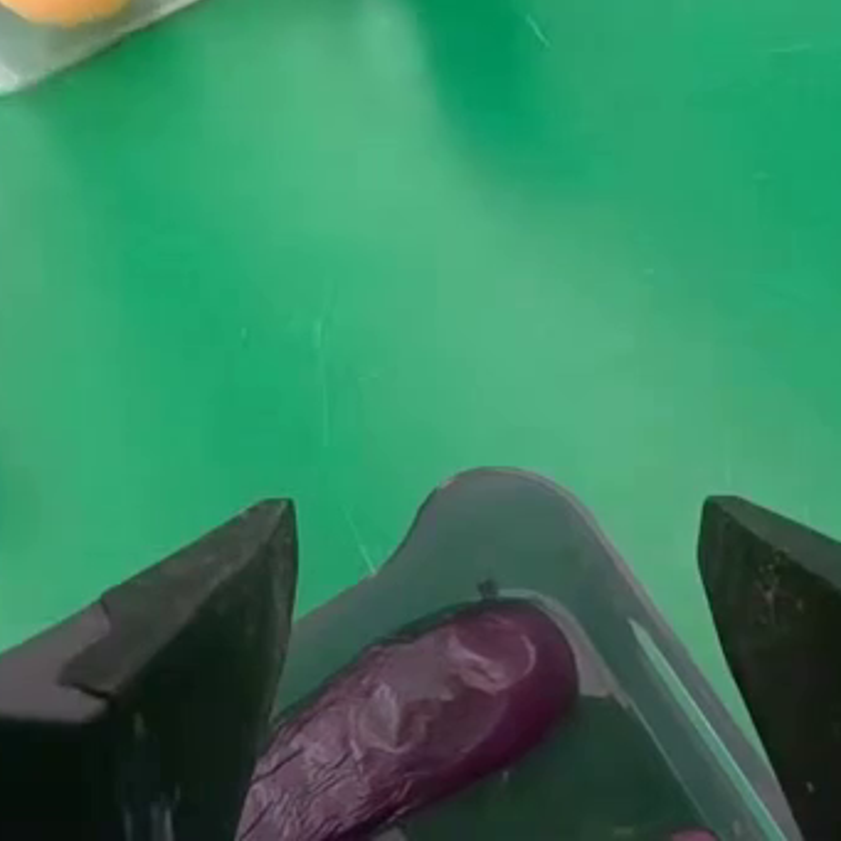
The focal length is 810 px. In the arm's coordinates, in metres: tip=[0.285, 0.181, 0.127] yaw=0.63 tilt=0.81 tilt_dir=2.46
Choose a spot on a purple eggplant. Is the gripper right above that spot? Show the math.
Purple eggplant: pixel (455, 694)
Spot straight below the gripper: (603, 646)
Offset right in the picture ≈ -0.037 m
Offset up in the picture ≈ -0.014 m
Picture right, in the arm's axes = (cos(yaw), sin(yaw)) = (cos(0.63), sin(0.63)) = (0.808, 0.589)
Picture up, in the arm's axes = (-sin(yaw), cos(yaw)) = (-0.589, 0.808)
Move = offset right × picture right + offset up × picture up = -0.037 × (0.808, 0.589) + (-0.014) × (-0.589, 0.808) = (-0.022, -0.033) m
Target = tip + move = (0.285, 0.181) + (-0.022, -0.033) = (0.263, 0.148) m
Length of the move = √((-0.022)² + (-0.033)²) = 0.040 m
Lined up (within 0.02 m)? 0.040 ≥ 0.02, so no
